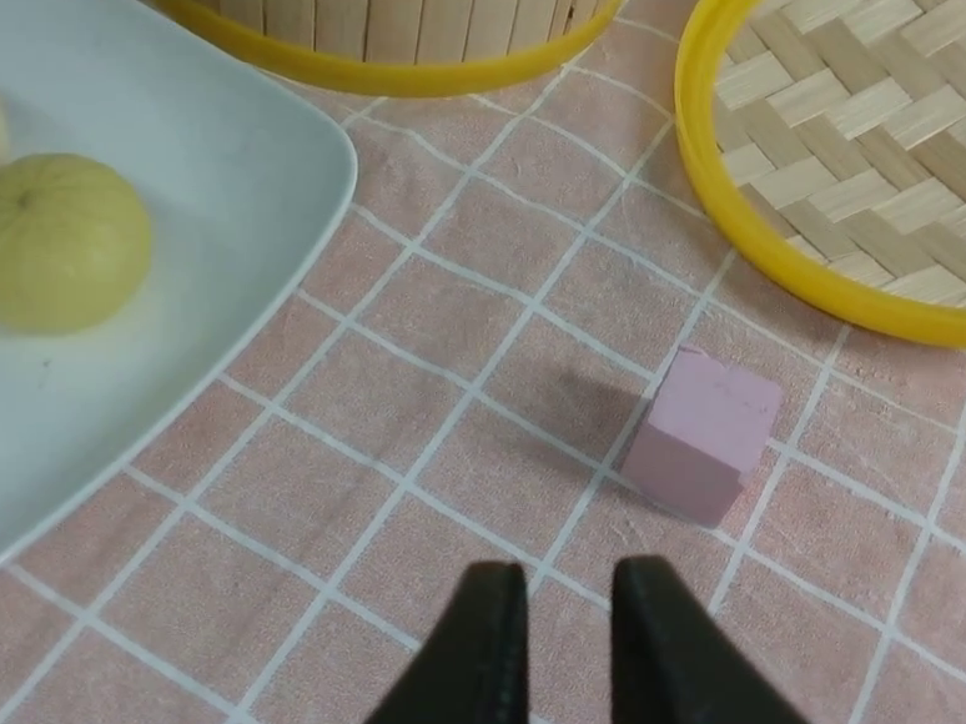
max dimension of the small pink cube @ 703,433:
1.9 inches
